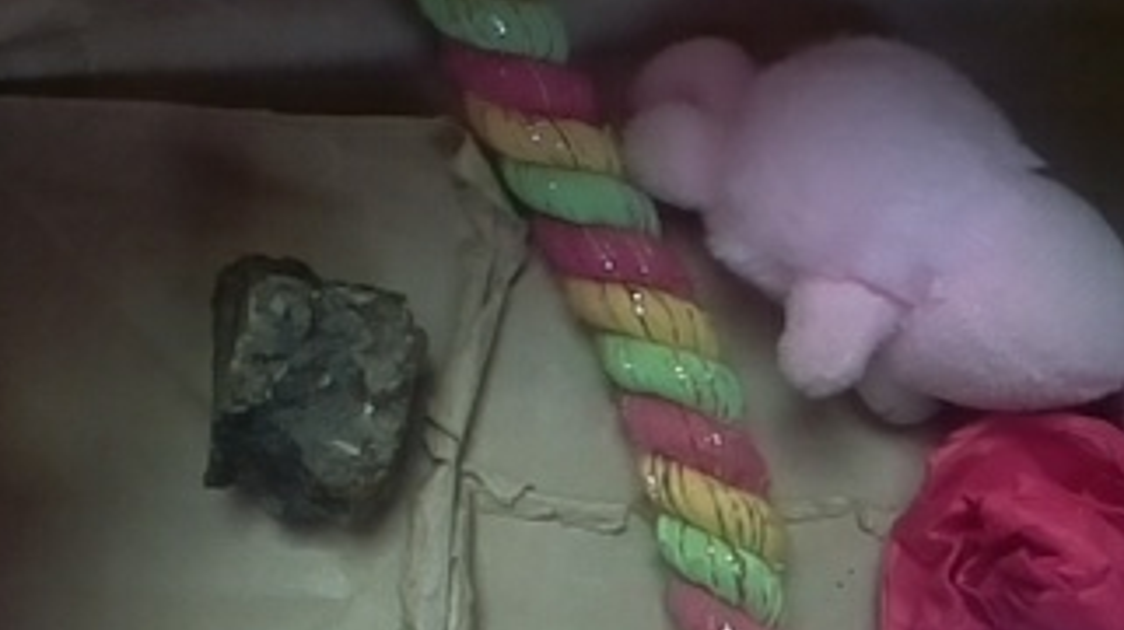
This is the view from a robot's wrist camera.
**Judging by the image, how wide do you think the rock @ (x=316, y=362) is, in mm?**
My estimate is 27 millimetres.

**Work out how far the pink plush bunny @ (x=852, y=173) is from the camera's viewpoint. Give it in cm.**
It's about 15.9 centimetres away.

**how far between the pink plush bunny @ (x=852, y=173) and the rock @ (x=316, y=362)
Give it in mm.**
Estimated: 78 millimetres.

